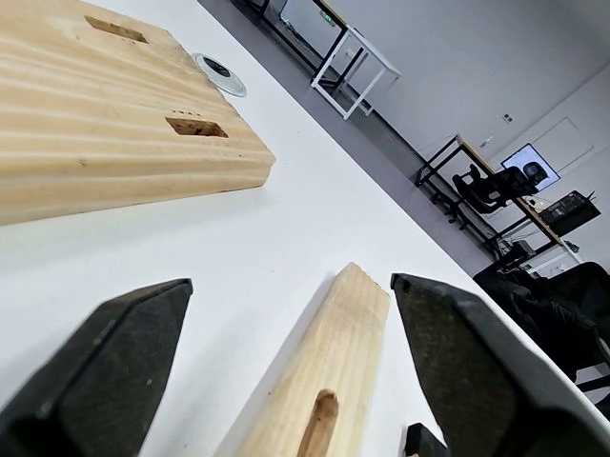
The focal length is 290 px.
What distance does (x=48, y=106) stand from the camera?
4.58 inches

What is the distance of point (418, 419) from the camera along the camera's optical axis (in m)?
0.178

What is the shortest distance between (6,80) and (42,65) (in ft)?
0.079

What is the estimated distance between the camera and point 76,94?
130 millimetres

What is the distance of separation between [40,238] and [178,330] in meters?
0.076

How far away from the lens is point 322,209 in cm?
26.7

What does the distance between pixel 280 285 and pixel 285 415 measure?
0.272ft

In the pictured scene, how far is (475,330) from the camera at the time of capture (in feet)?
0.201

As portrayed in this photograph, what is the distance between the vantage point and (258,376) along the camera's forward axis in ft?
0.444

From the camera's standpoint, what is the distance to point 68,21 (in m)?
0.162

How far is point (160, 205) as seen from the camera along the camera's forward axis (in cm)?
16.0

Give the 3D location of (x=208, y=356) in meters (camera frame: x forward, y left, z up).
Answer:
(0.127, 0.041, -0.045)

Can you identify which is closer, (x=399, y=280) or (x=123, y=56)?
(x=399, y=280)

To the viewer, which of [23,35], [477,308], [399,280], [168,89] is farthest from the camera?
[168,89]

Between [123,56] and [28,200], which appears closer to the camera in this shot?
[28,200]

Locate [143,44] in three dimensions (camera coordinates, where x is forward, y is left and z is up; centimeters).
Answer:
(20.0, 10.9, 14.5)

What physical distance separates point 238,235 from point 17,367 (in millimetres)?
116

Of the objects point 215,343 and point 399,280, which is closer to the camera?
point 399,280

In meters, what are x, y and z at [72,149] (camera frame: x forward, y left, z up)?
(0.112, 0.088, 0.040)

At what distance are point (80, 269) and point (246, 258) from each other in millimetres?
81

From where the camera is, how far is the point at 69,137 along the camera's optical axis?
0.374 feet

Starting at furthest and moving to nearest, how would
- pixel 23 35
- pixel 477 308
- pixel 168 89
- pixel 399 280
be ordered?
pixel 168 89 → pixel 23 35 → pixel 399 280 → pixel 477 308

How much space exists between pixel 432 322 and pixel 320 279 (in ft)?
0.436
